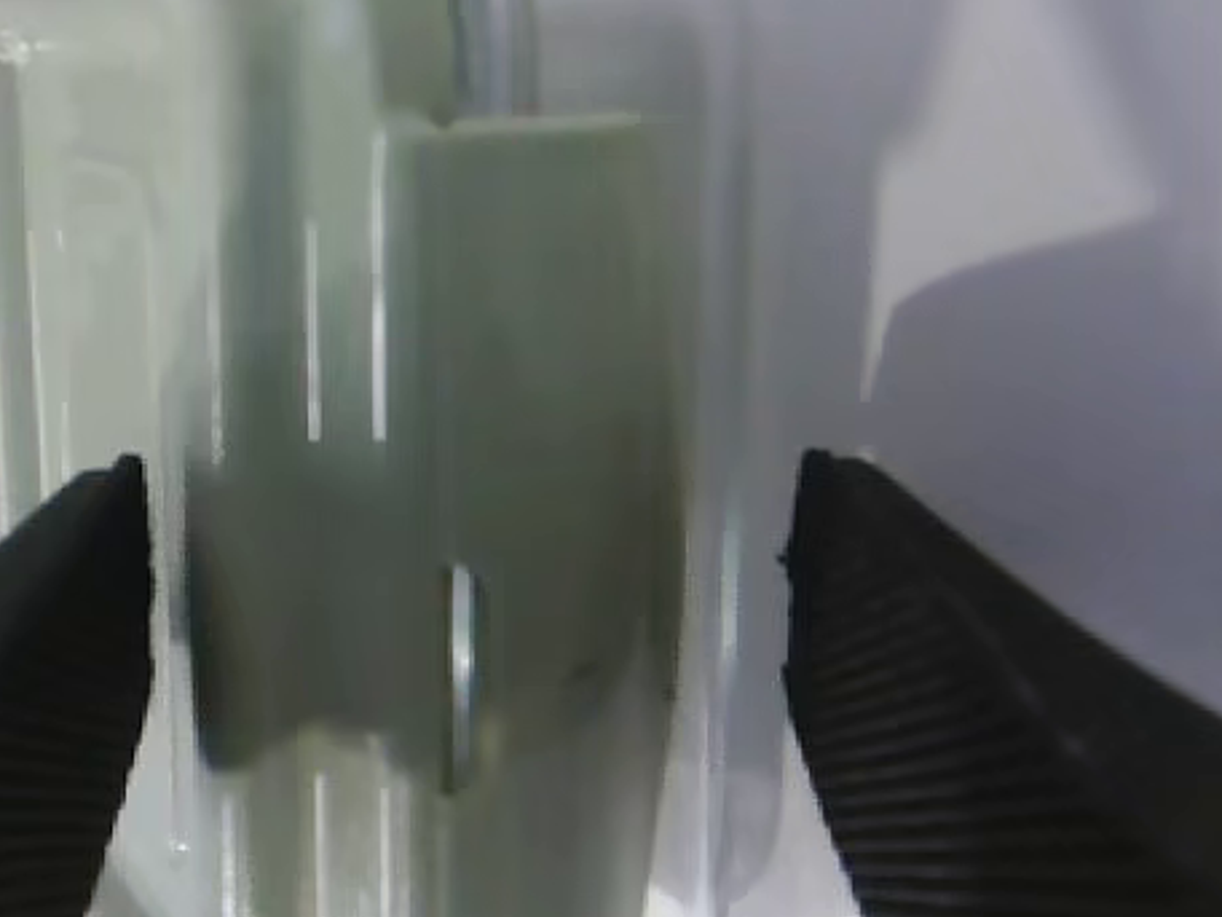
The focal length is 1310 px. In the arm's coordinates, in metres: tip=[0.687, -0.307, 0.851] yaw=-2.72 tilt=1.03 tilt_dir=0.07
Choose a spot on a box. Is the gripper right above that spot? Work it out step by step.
Box: pixel (389, 451)
Spot straight below the gripper: (462, 543)
Gap right in the picture ~ 0.018 m (measured in the arm's xy plane; from this camera angle, the point appears left of the landing spot)
Gap up in the picture ~ 0.015 m
Picture right, in the arm's axes = (cos(yaw), sin(yaw)) = (cos(-2.72), sin(-2.72)) = (-0.912, -0.409)
Picture up, in the arm's axes = (-sin(yaw), cos(yaw)) = (0.409, -0.912)
Move = gap right * picture right + gap up * picture up = 0.018 * (-0.912, -0.409) + 0.015 * (0.409, -0.912) = (-0.010, -0.021) m
New position = tip + move = (0.687, -0.307) + (-0.010, -0.021) = (0.677, -0.328) m
Distance to move = sqrt((-0.010)**2 + (-0.021)**2) = 0.023 m
Lined up (within 0.02 m)? 0.023 >= 0.02, so no
